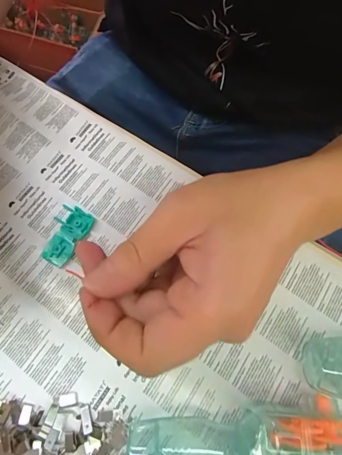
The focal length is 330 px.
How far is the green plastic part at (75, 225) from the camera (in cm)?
24.1
